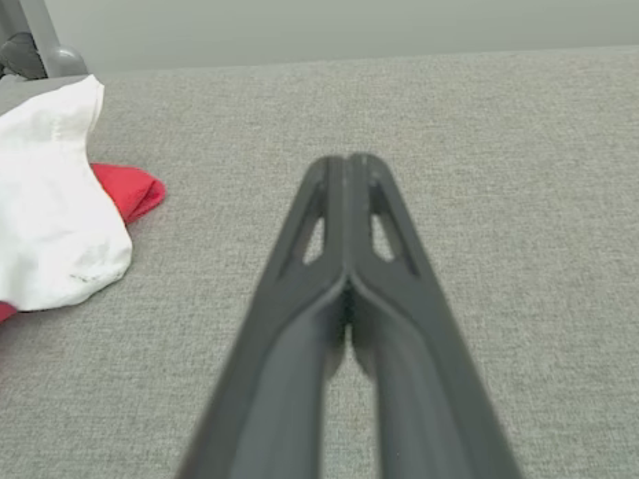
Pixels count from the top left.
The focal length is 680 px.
Prompt: What's the depth to the surface at column 553, row 243?
Response: ~12.0 in

Prompt: What's the depth to the surface at column 487, row 117?
Response: ~15.0 in

Prompt: What's the depth to the surface at column 90, row 433?
Response: ~10.4 in

Prompt: What's the depth to the surface at column 591, row 206?
Response: ~12.6 in

Prompt: What's the depth to the surface at column 536, row 32?
Response: ~26.1 in

